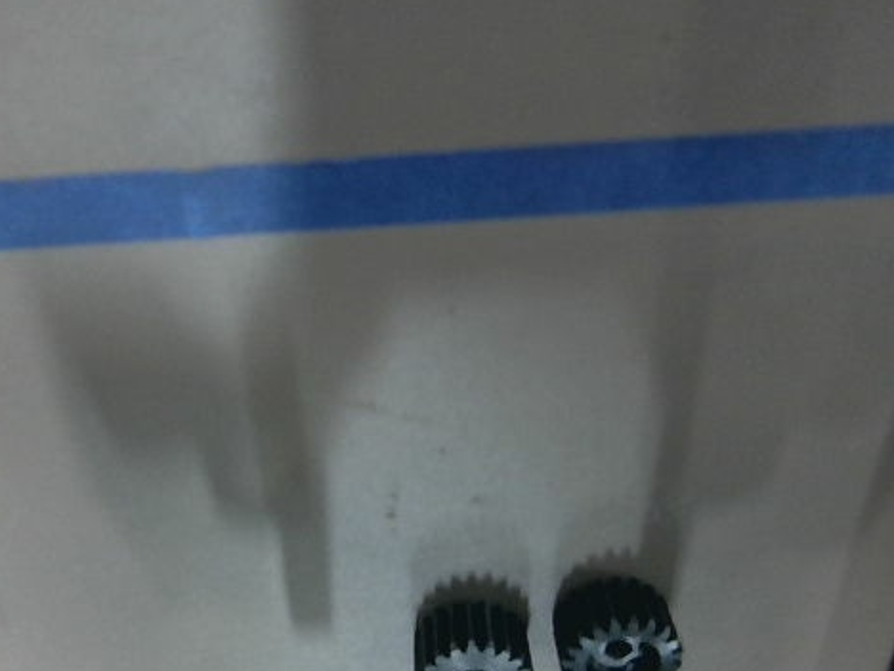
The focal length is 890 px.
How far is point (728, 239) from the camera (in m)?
0.127
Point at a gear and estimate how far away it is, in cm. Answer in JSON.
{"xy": [617, 639], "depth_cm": 15.8}
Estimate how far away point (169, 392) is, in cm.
13.8
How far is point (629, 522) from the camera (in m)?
0.153
